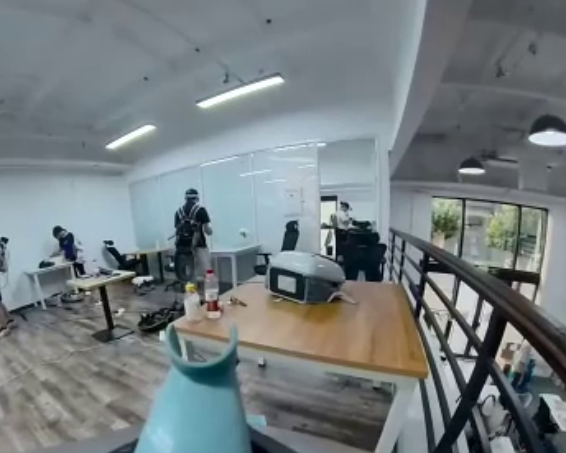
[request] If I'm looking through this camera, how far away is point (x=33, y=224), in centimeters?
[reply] 336.5cm.
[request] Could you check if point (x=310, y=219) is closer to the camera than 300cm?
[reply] No.
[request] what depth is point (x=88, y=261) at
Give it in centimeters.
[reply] 437.5cm.
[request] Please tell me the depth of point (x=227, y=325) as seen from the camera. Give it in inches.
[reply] 38.6in.
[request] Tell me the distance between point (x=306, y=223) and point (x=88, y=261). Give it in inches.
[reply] 182.3in.
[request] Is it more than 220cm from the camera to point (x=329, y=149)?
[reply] Yes.
